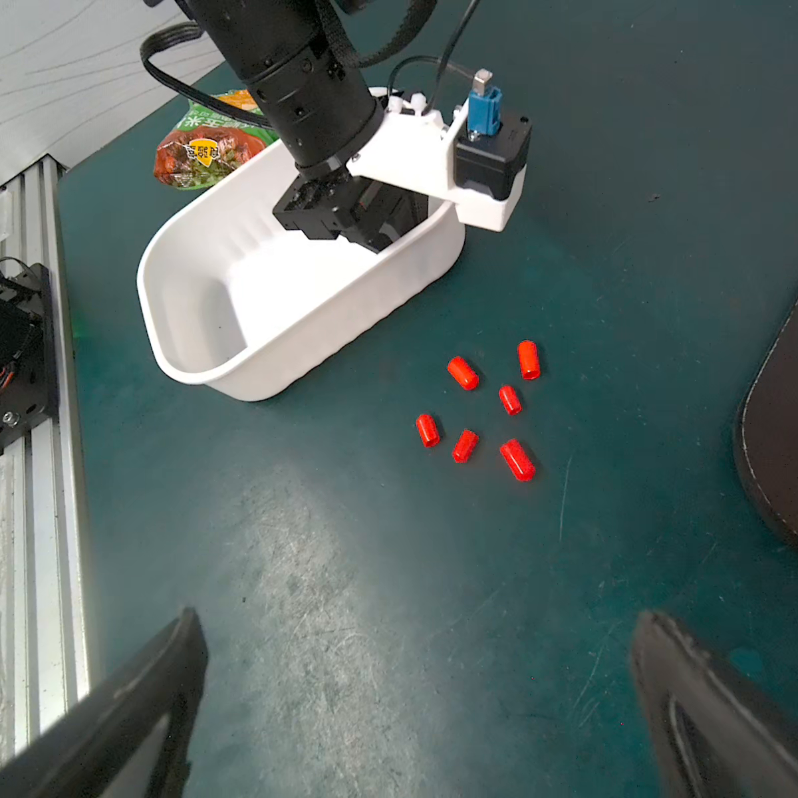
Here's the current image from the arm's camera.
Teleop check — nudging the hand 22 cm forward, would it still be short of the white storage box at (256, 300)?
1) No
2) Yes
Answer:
2)
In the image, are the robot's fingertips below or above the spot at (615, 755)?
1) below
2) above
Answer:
2)
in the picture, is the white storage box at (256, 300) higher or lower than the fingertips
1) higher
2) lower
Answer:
1)
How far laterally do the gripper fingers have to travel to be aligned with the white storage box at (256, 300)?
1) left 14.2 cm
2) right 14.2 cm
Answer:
1)
